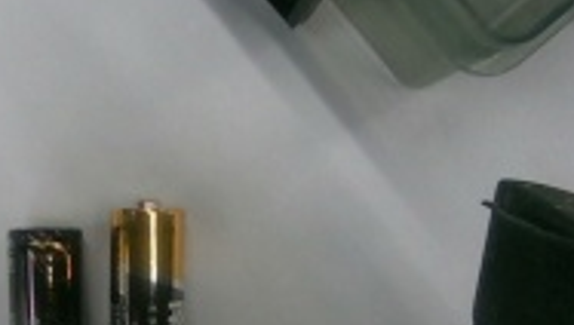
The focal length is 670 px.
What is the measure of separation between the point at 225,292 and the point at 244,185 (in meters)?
0.02

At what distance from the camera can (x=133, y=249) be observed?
4.57 inches

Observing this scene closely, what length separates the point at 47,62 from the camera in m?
0.13

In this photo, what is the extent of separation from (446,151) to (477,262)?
2.2 centimetres

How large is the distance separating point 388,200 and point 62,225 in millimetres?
63

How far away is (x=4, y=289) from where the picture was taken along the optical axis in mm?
122

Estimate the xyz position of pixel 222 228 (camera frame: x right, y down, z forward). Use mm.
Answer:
(-13, 13, 130)

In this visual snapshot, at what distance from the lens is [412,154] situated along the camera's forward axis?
0.447 ft

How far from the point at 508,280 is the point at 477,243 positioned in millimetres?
43

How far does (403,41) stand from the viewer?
0.12 m

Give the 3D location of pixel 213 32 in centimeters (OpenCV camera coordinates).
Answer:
(-1.5, -2.5, 13.2)

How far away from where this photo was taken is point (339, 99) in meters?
0.14

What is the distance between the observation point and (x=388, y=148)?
0.444 feet

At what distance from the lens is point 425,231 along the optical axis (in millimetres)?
135

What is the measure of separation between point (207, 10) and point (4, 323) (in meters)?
0.07

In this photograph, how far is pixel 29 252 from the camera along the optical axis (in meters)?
0.11

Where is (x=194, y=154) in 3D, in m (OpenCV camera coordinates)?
(-0.018, -0.001, 0.130)

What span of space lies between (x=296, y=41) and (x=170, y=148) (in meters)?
0.03
